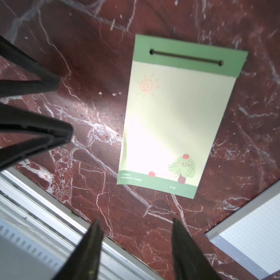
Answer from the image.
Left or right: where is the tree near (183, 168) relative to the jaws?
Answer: right
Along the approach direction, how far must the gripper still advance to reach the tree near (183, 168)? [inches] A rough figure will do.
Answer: 3
